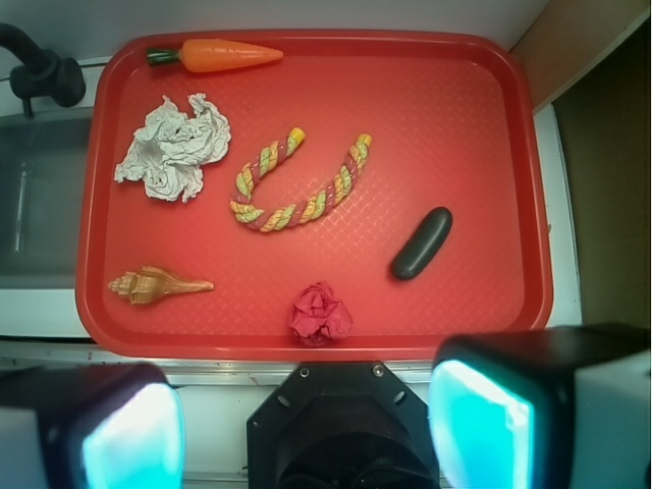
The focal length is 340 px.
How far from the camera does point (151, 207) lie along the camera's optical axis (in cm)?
29.1

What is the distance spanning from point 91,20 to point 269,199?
0.232 m

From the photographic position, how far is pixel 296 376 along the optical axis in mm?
260

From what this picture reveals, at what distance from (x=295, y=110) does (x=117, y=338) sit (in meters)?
0.249

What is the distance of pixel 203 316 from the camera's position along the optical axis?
281mm

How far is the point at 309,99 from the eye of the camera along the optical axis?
302mm

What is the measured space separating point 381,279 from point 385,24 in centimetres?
23.4

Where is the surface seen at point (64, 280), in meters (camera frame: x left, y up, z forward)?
(0.219, -0.028, 0.288)

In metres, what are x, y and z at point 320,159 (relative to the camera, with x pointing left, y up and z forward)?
(-0.009, 0.079, 0.296)

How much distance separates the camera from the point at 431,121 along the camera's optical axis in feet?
0.987

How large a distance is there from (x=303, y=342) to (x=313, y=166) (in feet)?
0.492

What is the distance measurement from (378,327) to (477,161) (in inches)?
6.83

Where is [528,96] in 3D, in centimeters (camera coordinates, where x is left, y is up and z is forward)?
(-20.4, 14.3, 29.8)

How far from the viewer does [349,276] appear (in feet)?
0.935

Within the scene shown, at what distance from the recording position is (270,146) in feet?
0.936

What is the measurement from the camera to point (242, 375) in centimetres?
26.9

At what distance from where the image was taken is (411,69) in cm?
30.7

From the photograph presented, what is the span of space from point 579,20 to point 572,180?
139 millimetres
